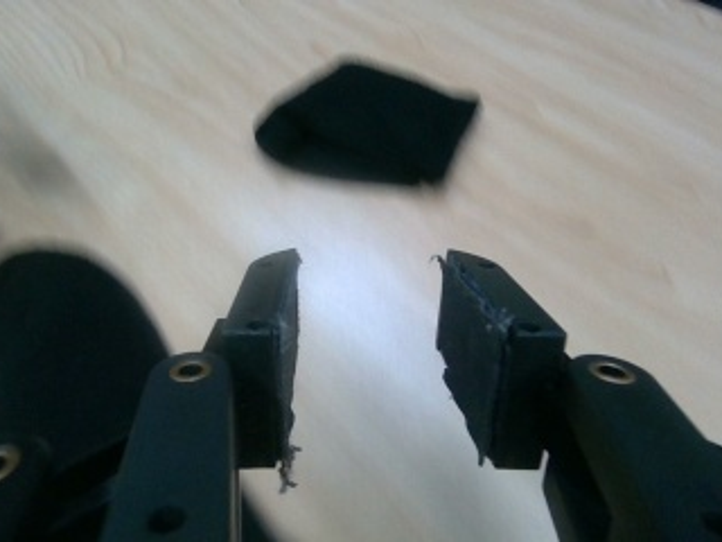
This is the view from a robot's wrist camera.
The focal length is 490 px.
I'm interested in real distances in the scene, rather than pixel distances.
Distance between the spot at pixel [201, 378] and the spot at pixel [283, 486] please 0.122 meters
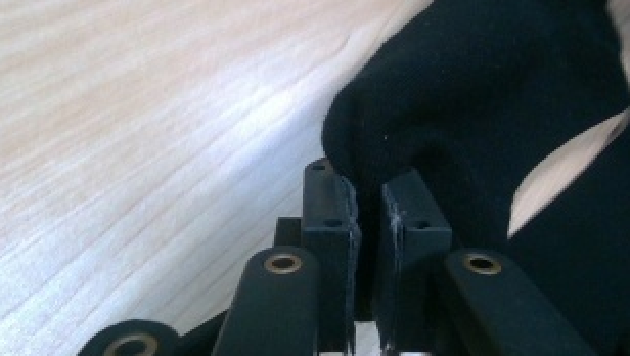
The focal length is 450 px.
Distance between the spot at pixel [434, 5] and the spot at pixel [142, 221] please 0.150 meters
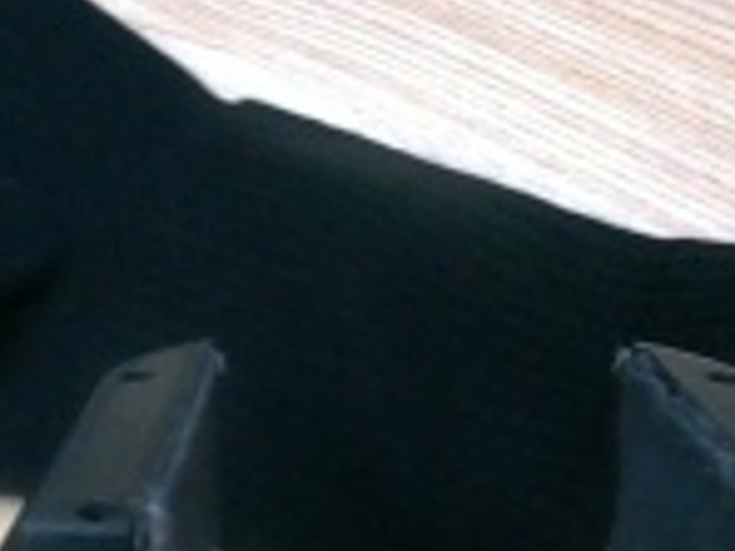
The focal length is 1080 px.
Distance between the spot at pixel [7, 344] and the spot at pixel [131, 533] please 0.108 meters
